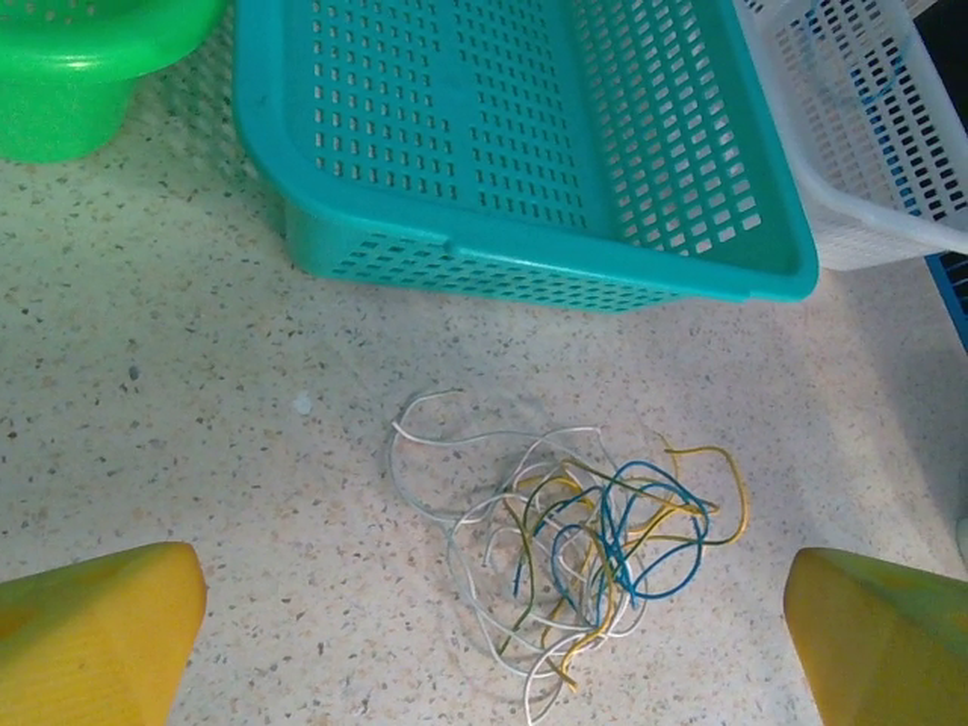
Relative distance to fingertips: is the teal basket at pixel (542, 152) or the green basket at pixel (71, 53) closer?
[A] the teal basket
[B] the green basket
Answer: B
